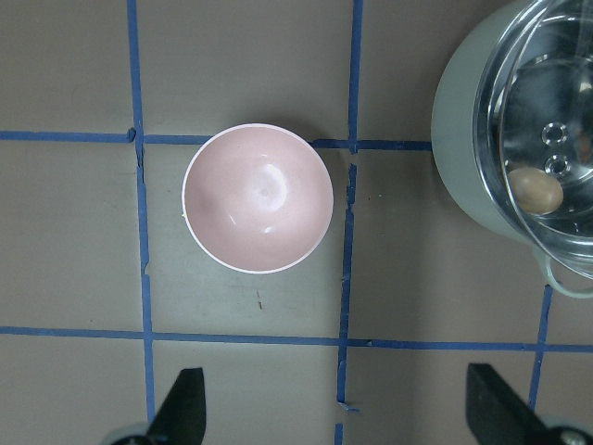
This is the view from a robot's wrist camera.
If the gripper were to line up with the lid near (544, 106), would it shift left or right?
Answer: right
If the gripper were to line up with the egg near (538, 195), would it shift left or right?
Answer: right
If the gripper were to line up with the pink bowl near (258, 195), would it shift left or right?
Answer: left
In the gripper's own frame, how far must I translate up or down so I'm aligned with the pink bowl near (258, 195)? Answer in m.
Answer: 0.055 up
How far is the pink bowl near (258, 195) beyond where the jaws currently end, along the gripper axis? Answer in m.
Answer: 0.328
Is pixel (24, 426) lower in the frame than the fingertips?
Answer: yes
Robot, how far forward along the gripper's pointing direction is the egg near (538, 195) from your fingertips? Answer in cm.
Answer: 26.2
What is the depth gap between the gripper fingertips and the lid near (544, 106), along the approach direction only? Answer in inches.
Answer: 11.0
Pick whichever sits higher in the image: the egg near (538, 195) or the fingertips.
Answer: the egg near (538, 195)
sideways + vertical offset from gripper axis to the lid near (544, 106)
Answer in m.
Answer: 0.231 right / 0.146 up
